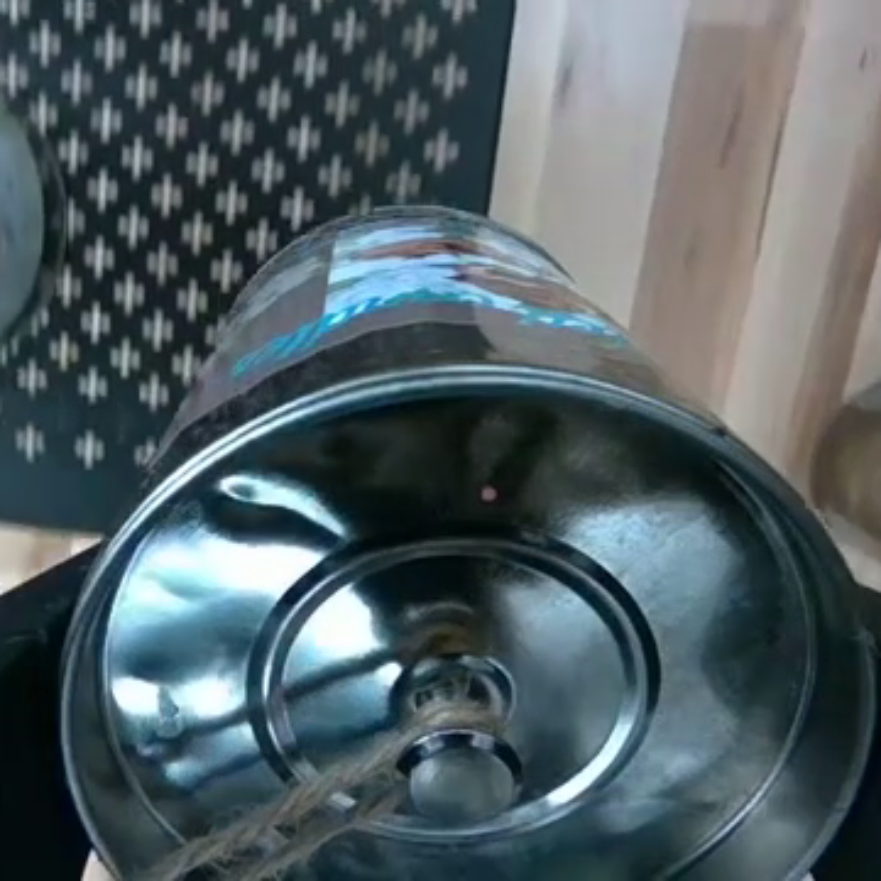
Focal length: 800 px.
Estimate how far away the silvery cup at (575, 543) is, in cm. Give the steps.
Real span ≈ 6.4 cm
Edges: (108, 543), (833, 543)
Span in the image = 833 - 108 = 725 px
Distance = focal length * real span / span in the image = 800 * 6.4 / 725 = 7.1 cm
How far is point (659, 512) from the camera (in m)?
0.07
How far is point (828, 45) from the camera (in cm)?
28.8
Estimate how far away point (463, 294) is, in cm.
8.7
